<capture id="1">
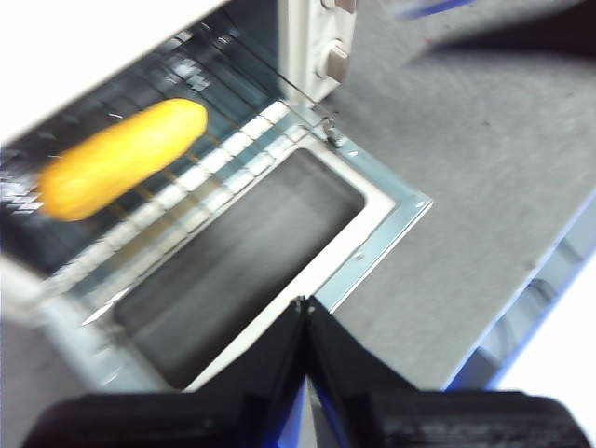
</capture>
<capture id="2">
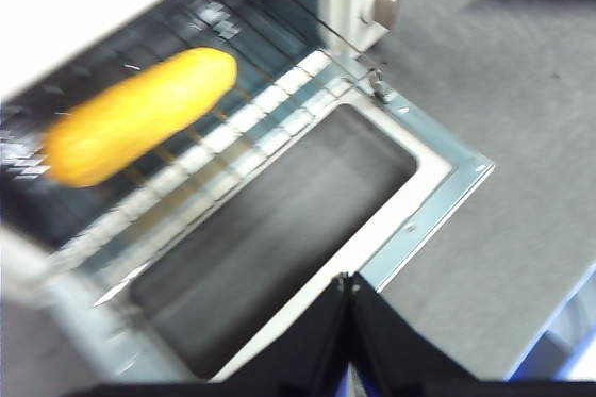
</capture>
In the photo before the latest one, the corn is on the left.
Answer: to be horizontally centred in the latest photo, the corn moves right.
